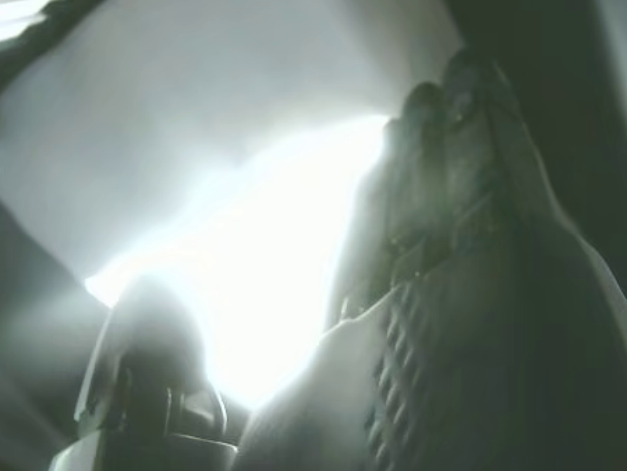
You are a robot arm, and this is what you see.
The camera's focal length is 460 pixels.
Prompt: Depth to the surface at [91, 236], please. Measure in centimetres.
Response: 57.8 centimetres

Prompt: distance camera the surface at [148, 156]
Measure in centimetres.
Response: 48.2 centimetres

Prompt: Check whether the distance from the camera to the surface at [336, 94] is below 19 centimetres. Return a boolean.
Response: False

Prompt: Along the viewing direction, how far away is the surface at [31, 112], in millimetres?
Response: 511 millimetres

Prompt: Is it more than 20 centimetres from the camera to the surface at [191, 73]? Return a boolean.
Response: True

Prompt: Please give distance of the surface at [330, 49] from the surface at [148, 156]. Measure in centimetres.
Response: 22.5 centimetres

